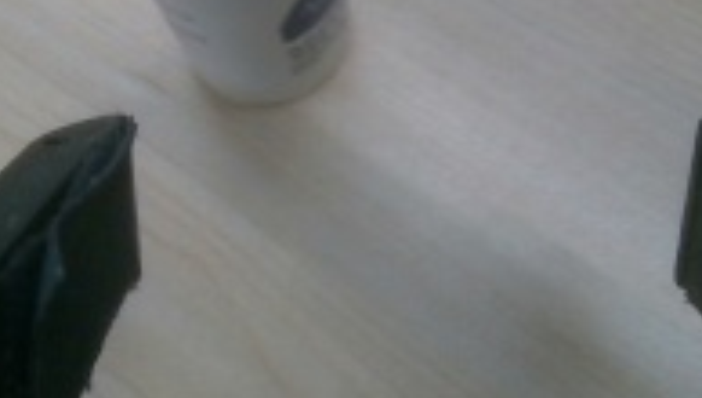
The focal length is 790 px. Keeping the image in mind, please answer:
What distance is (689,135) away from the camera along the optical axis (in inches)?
5.45

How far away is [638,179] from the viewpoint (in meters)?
0.137

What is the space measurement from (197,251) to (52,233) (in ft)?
0.209

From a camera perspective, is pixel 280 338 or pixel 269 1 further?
pixel 280 338

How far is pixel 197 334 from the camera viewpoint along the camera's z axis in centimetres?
13.3

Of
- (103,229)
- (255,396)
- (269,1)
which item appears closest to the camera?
(103,229)

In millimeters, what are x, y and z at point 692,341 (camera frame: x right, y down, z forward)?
(55, 23, 131)

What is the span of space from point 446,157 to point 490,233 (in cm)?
1.5

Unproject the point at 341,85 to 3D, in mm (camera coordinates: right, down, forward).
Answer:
(-2, -21, 142)

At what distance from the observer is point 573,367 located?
5.15 inches

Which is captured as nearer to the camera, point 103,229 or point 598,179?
point 103,229

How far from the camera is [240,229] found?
13.7cm

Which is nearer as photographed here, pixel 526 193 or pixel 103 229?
pixel 103 229

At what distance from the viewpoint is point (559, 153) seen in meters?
0.138

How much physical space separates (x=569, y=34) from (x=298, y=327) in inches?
2.81

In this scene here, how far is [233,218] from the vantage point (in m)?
0.137

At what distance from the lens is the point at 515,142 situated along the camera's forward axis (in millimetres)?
139

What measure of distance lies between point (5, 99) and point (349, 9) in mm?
66

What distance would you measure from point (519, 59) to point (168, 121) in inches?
2.55

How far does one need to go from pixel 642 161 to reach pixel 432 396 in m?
0.054

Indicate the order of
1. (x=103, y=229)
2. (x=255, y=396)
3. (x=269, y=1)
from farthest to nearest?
(x=255, y=396) → (x=269, y=1) → (x=103, y=229)

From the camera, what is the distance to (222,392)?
0.131 meters

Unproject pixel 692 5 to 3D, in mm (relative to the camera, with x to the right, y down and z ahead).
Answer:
(63, -36, 143)
